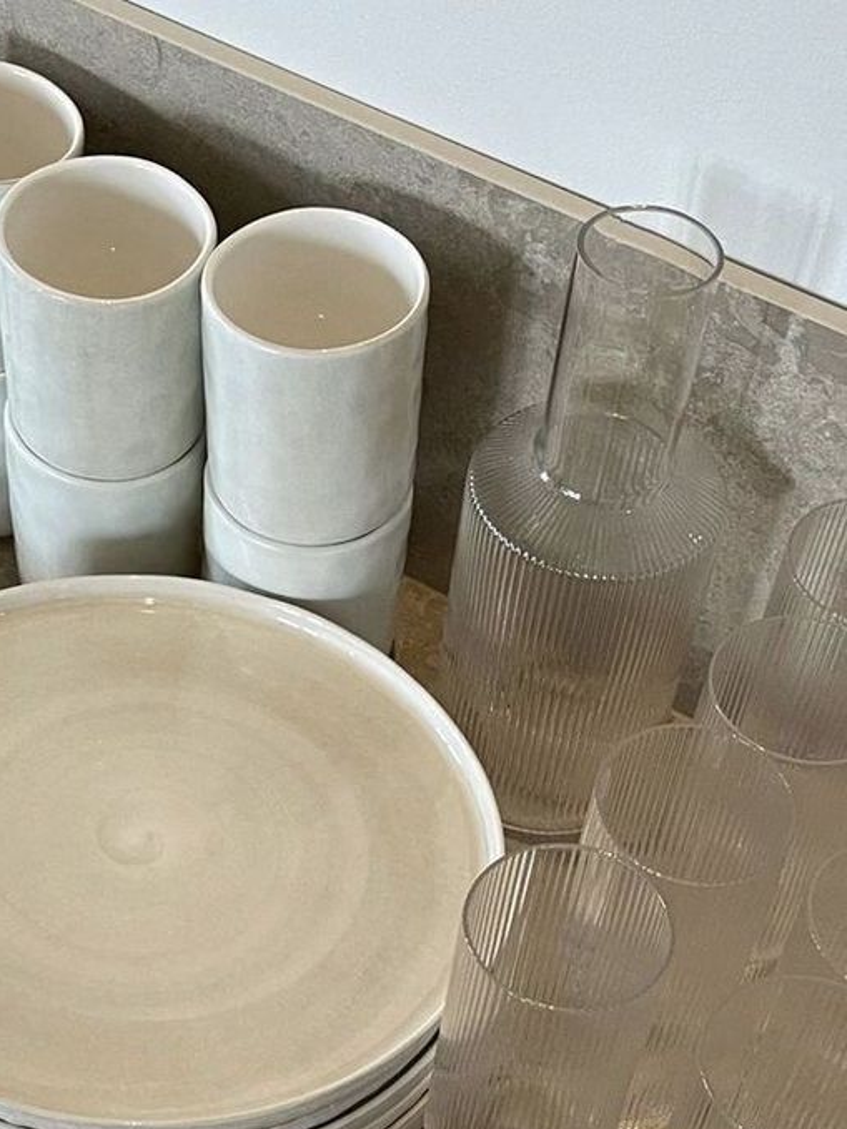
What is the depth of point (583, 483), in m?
0.788
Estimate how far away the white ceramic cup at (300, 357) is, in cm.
80.3
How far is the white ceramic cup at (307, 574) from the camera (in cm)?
84.4
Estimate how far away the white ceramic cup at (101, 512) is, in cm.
87.1
